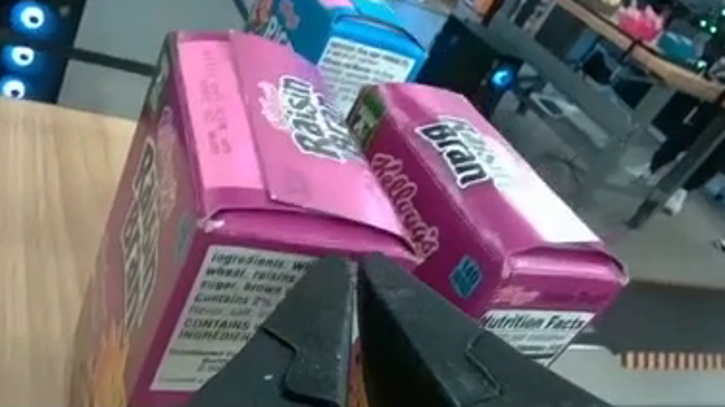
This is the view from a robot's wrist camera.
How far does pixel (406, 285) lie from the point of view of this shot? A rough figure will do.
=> 4 in
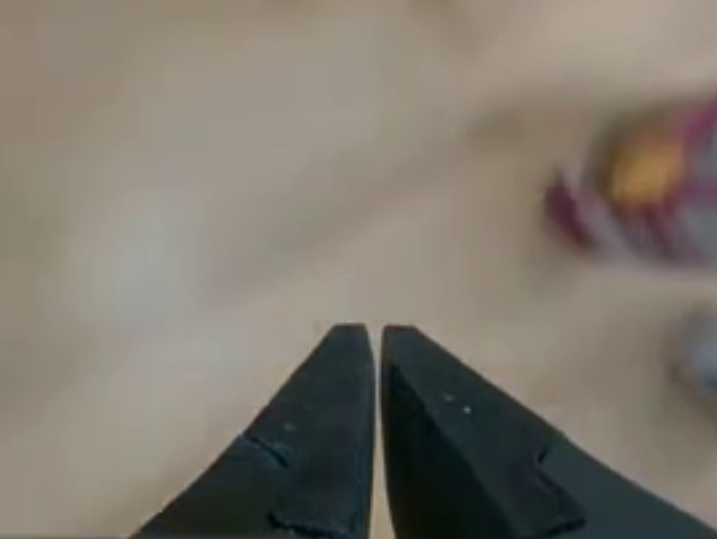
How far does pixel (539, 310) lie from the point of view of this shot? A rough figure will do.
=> 16 in
